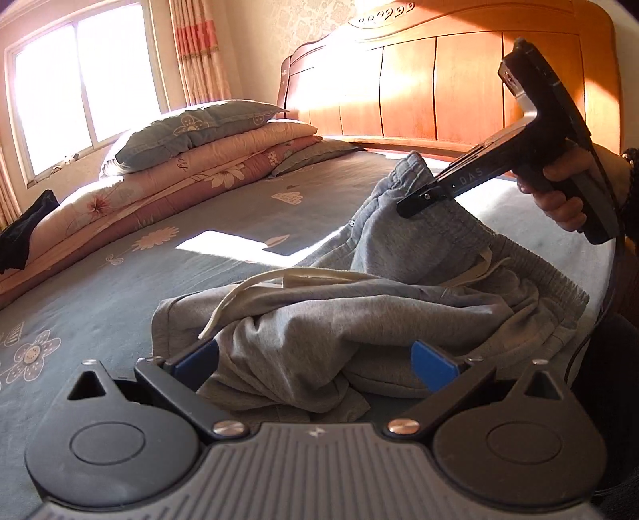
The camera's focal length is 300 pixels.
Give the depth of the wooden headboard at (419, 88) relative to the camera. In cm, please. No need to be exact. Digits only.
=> 86
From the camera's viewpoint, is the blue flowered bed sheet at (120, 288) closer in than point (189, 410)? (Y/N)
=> N
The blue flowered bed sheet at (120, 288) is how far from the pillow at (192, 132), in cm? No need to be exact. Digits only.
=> 62
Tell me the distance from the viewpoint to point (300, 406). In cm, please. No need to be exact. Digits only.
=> 22
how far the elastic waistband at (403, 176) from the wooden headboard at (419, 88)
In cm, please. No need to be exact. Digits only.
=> 86
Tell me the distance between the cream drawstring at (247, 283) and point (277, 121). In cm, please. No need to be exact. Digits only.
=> 108
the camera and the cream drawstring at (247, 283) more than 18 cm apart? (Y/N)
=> Y
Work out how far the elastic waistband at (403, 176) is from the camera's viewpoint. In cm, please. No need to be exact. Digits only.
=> 26
